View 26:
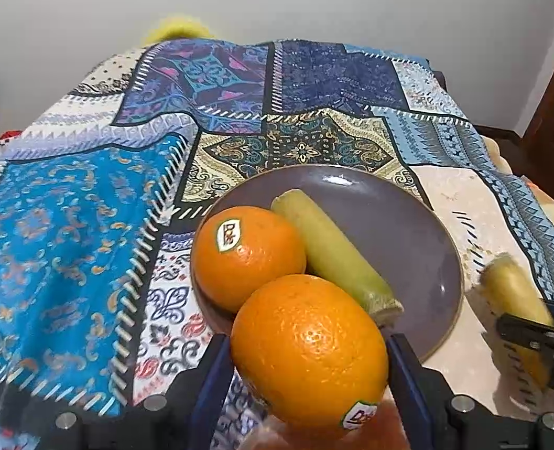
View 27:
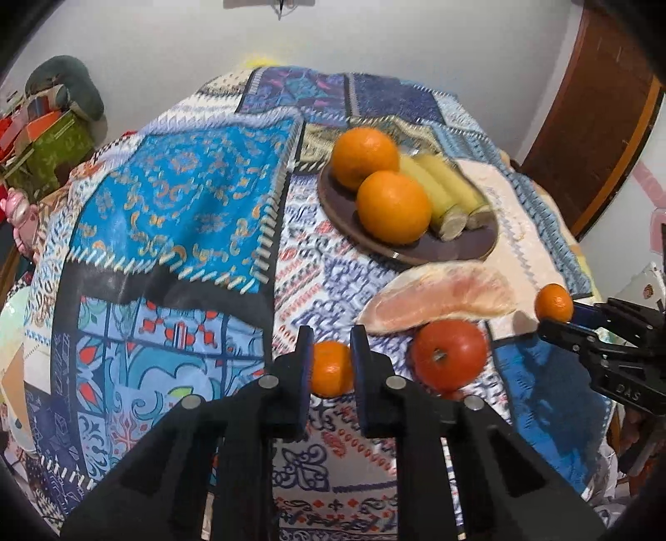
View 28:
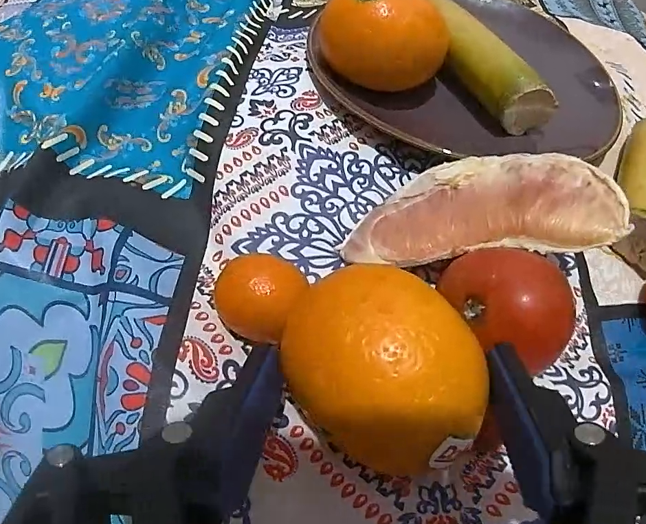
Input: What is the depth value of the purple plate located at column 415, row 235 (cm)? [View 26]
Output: 24.1 cm.
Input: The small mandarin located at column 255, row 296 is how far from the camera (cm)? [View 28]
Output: 13.2 cm.
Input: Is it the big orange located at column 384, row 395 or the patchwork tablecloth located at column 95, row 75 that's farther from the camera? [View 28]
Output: The patchwork tablecloth.
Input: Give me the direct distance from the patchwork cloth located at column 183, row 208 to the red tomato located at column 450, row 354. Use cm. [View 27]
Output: 22.8 cm.
